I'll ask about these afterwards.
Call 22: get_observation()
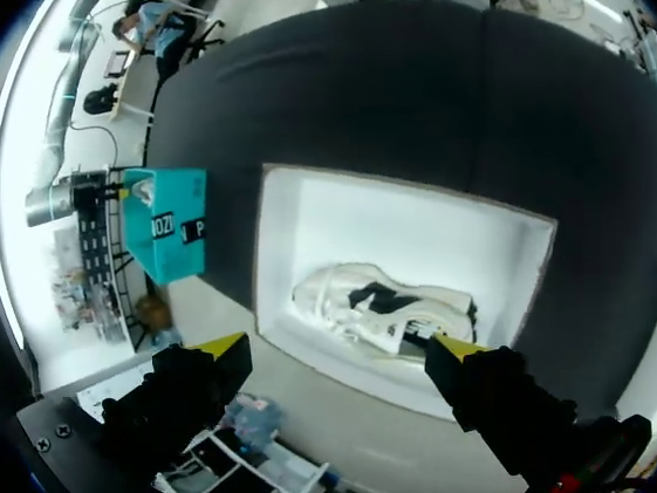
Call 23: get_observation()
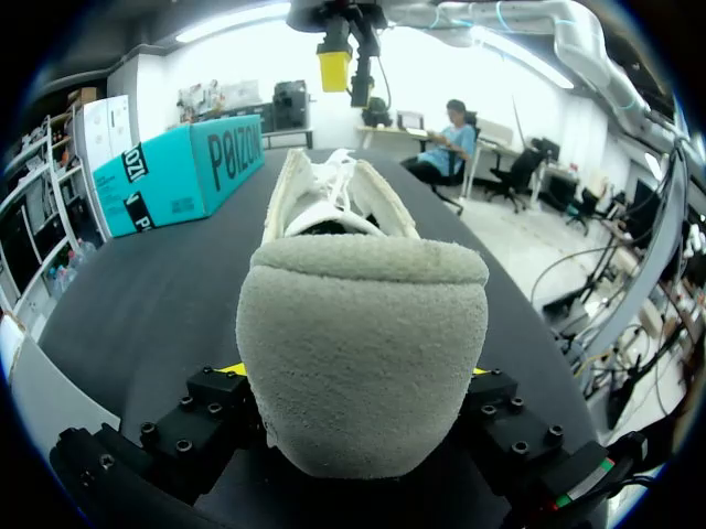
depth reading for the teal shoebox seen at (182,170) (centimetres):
25
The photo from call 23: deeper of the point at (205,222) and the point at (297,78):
point at (297,78)
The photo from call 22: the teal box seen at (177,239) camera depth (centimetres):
55
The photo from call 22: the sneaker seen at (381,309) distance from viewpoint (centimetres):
30
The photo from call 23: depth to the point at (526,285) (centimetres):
137
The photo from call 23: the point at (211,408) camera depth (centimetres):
6
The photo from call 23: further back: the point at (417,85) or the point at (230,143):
point at (417,85)
